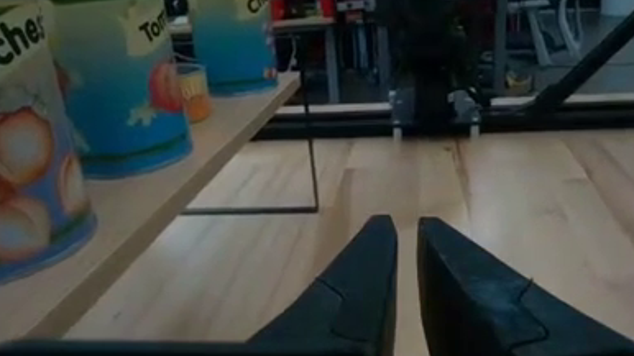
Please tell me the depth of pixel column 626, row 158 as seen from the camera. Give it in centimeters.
60.6 cm.

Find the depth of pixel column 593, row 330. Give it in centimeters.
6.1 cm.

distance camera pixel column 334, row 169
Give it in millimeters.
673 mm.

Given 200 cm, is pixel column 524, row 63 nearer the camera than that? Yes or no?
No.

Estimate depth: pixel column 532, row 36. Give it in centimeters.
306.7 cm.

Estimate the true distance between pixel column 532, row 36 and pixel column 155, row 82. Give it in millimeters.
3217 mm.

